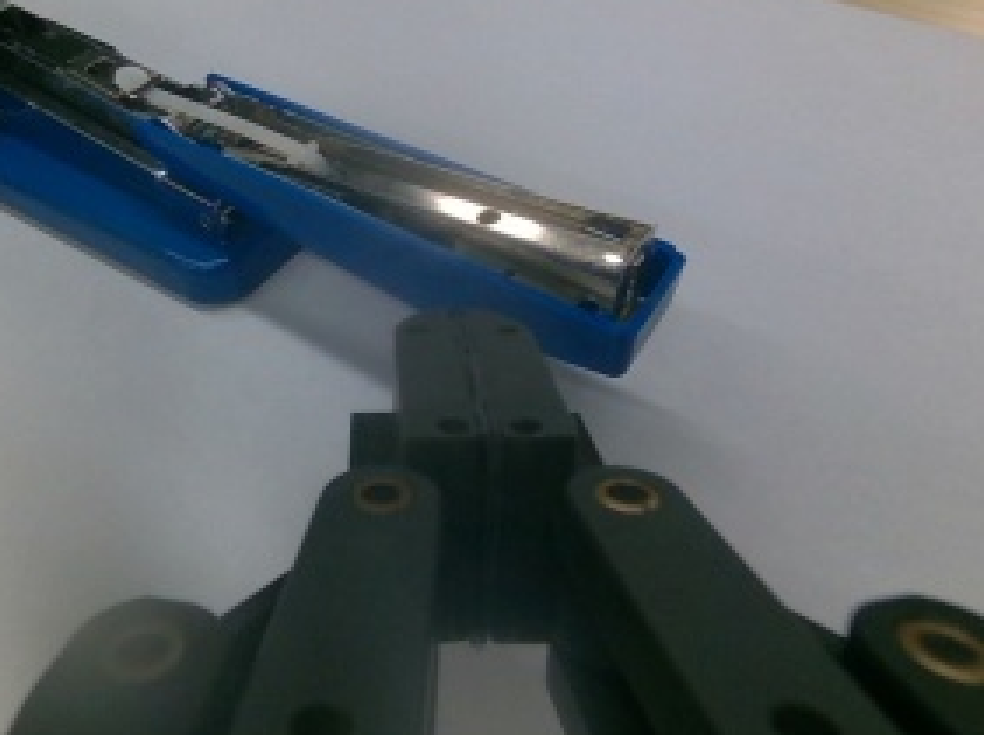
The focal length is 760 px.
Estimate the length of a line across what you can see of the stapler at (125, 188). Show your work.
True span: about 4.4 cm
Opposite edges: (99, 256), (169, 77)
Span in pixels = sqrt((169 - 99)^2 + (256 - 77)^2) = 192 px
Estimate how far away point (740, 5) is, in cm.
26.2
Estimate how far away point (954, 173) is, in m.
0.20
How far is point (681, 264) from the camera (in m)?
0.13
